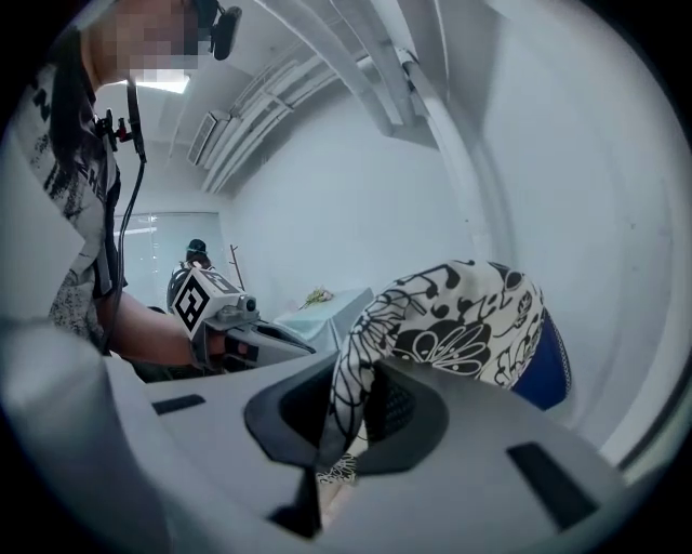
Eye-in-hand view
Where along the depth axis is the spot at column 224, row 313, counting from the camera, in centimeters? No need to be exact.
18 centimeters
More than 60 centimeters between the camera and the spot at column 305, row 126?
yes
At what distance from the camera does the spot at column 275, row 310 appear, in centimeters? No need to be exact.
226 centimeters
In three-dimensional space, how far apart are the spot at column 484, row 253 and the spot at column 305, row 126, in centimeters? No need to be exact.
207 centimeters
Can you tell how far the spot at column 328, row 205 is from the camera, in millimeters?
1508 millimeters
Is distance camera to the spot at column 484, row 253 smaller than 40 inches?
yes
